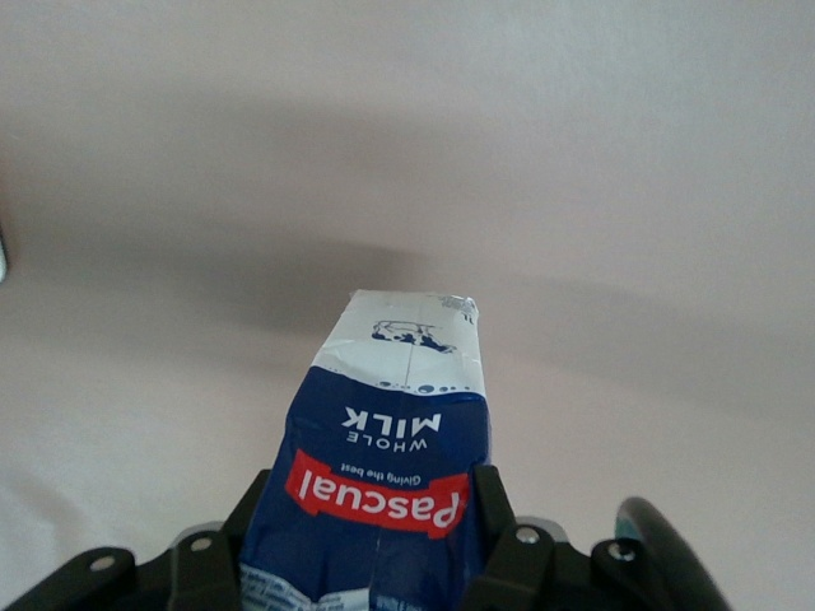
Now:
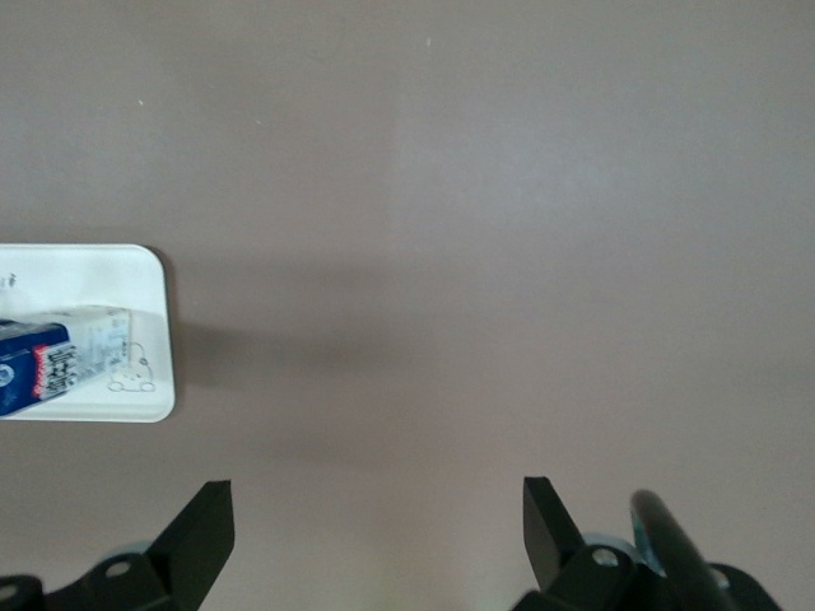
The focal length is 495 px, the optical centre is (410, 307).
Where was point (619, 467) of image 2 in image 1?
[563, 417]
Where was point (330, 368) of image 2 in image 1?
[204, 250]
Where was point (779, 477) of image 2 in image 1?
[757, 452]
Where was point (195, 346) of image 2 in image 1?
[24, 200]
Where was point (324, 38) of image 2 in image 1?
out of view
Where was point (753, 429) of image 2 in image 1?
[741, 394]
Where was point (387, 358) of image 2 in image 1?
[279, 245]
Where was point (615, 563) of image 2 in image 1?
on the gripper
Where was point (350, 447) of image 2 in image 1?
[232, 351]
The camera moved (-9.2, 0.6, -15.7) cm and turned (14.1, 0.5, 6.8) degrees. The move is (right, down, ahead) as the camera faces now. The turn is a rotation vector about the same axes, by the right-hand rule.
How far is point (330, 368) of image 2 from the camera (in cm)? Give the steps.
Same point in image 1: (204, 250)
Lens distortion: small
Corrected for the turn = (204, 250) rotated by (-14.1, -0.5, -6.8) degrees = (199, 398)
Shift in x = 199 - 330 = -131 px
Pixels from centre = 199 - 410 = -211 px
Depth = (focal length × move right - pixels from centre × move ahead) / shift = (495 × (-9.2) - (-211) × (-15.7)) / (-131) = (-4554 - 3312.7) / (-131) = -7866.7 / (-131) = 60.1 cm
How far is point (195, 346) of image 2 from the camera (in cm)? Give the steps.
Same point in image 1: (24, 200)
Lens distortion: small
Corrected for the turn = (24, 200) rotated by (-14.1, -0.5, -6.8) degrees = (19, 369)
Shift in x = 19 - 195 = -176 px
Pixels from centre = 19 - 410 = -391 px
Depth = (focal length × move right - pixels from centre × move ahead) / shift = (495 × (-9.2) - (-391) × (-15.7)) / (-176) = (-4554 - 6138.7) / (-176) = -10692.7 / (-176) = 60.8 cm
